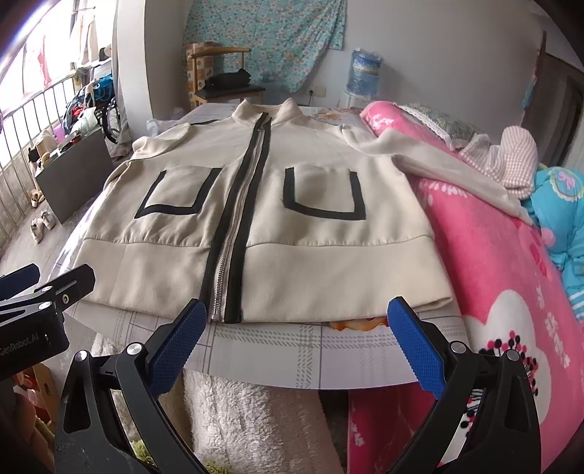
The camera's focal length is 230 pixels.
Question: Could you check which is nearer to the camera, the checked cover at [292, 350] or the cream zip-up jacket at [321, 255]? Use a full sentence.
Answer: In the depth comparison of the checked cover at [292, 350] and the cream zip-up jacket at [321, 255], the closer one is the checked cover.

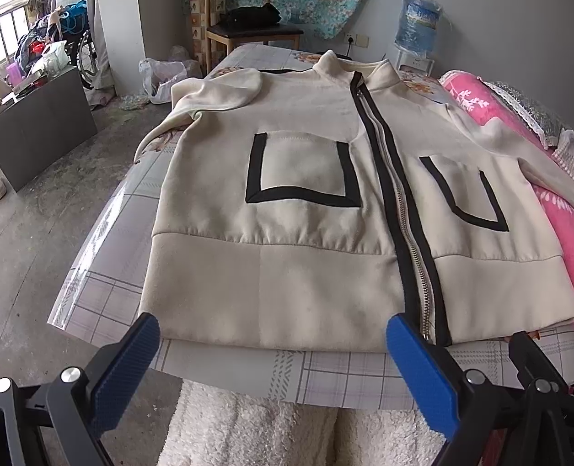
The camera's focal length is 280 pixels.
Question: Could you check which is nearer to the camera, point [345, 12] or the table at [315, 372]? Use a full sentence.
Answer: In the depth comparison of point [345, 12] and the table at [315, 372], the closer one is the table at [315, 372].

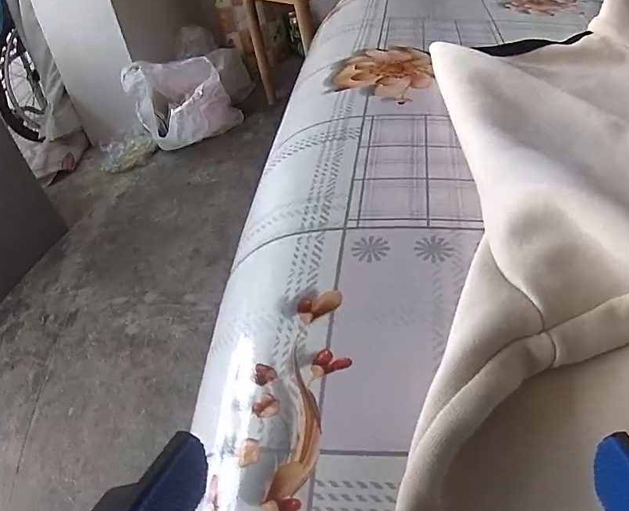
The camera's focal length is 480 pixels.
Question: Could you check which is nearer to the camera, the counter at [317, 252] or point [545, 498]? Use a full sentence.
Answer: In the depth comparison of the counter at [317, 252] and point [545, 498], the closer one is point [545, 498].

